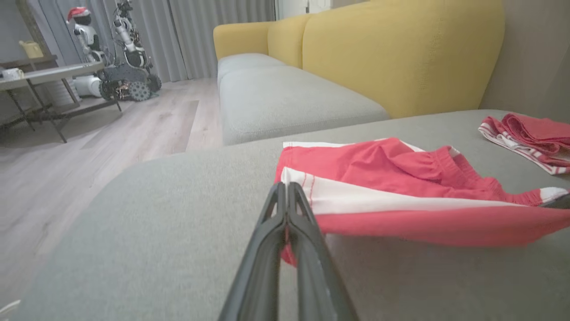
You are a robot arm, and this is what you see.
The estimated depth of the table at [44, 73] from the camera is 137.9 cm.
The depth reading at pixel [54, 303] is 19.7 cm.
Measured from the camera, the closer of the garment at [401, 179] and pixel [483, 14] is the garment at [401, 179].
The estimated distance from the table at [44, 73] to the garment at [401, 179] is 219.9 cm.
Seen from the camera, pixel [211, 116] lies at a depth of 175.4 cm.
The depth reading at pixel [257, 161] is 39.6 cm.
